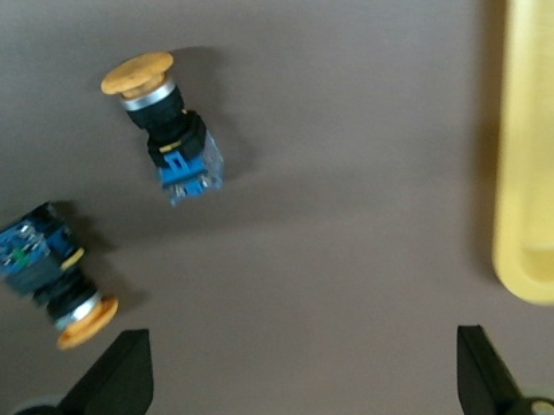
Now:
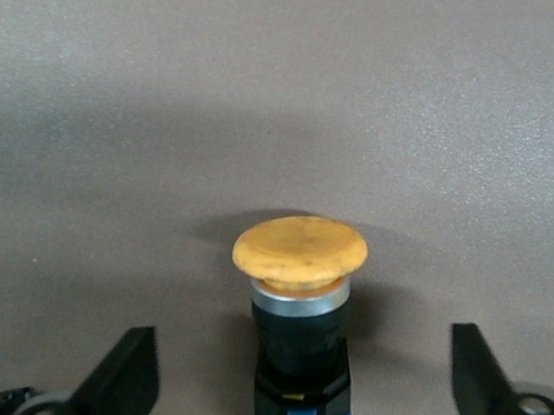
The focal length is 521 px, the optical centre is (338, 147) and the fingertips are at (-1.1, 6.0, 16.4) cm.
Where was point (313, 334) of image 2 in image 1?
[161, 112]
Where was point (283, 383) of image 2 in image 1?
[158, 143]
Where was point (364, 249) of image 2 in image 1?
[166, 59]
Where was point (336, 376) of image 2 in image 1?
[185, 131]
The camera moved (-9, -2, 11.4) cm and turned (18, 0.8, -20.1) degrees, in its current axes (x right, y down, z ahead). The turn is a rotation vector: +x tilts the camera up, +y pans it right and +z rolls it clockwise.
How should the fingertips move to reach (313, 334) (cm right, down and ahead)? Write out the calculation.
Same point in image 1: (161, 112)
Lens distortion: small
With the camera's turn undone = (161, 112) rotated by (-18, -0.8, 20.1) degrees = (146, 213)
Parallax in x = 146 − 313 = -167 px
Pixels from centre = 146 − 338 = -192 px
Depth = (focal length × move right − pixels from centre × move ahead) / parallax = (521 × (-9) − (-192) × 11.4) / (-167) = (-4689 − (-2188.8)) / (-167) = -2500.2 / (-167) = 15.0 cm
Right of the camera = (x − centre x) × depth / focal length = (313 − 338) × 15.0 / 521 = -0.7 cm
Down from the camera = (y − centre y) × depth / focal length = (334 − 147) × 15.0 / 521 = 5.4 cm
Offset = (right, down, depth) − fingertips = (-0.7, 5.4, 15.0) − (-1.1, 6.0, 16.4) = (0.4, -0.6, -1.4) cm
Is that point where the fingertips would close? yes
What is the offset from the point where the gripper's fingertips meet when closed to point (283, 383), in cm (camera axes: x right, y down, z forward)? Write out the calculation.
Same point in image 1: (158, 143)
Lens distortion: small
With the camera's turn undone = (158, 143) rotated by (-18, -0.8, 20.1) degrees = (128, 242)
Parallax in x = 128 − 283 = -155 px
Pixels from centre = 128 − 338 = -210 px
Depth = (focal length × move right − pixels from centre × move ahead) / parallax = (521 × (-9) − (-210) × 11.4) / (-155) = (-4689 − (-2394)) / (-155) = -2295 / (-155) = 14.8 cm
Right of the camera = (x − centre x) × depth / focal length = (283 − 338) × 14.8 / 521 = -1.6 cm
Down from the camera = (y − centre y) × depth / focal length = (383 − 147) × 14.8 / 521 = 6.7 cm
Offset = (right, down, depth) − fingertips = (-1.6, 6.7, 14.8) − (-1.1, 6.0, 16.4) = (-0.5, 0.7, -1.6) cm
Is that point where the fingertips would close? yes
